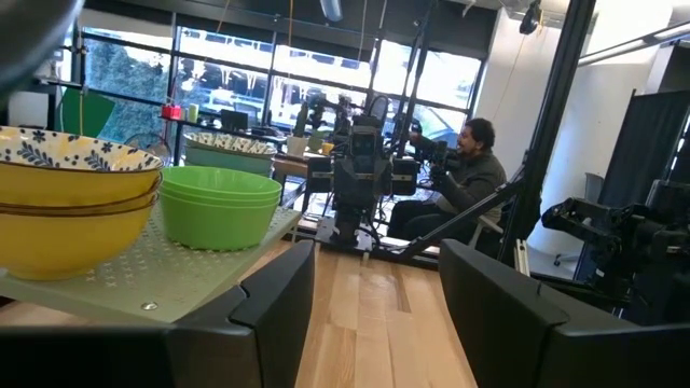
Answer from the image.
Question: Would the hand remain short of the plain bright green round bowl seen at (202, 199) following a 13 centimetres forward move along its axis?
Answer: yes

Question: Compute the lateral displacement of the plain bright green round bowl seen at (202, 199) from the center of the fingertips.
Answer: 13.2 centimetres to the left

Question: Work out how far left or right the lemon-patterned bowl seen at (63, 174) is from the claw.
Answer: 16.5 centimetres to the left

Question: the depth at the lemon-patterned bowl seen at (63, 174)?
Answer: 18.8 centimetres

